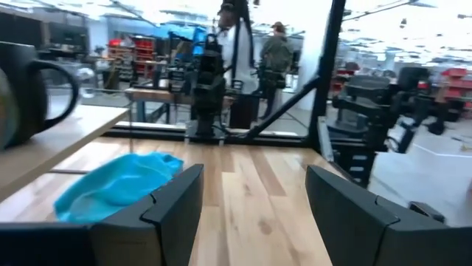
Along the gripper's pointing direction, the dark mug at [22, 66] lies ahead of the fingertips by 15.3cm.
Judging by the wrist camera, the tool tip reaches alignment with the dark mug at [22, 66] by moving up.
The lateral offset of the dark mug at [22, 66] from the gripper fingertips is 23.1cm left.
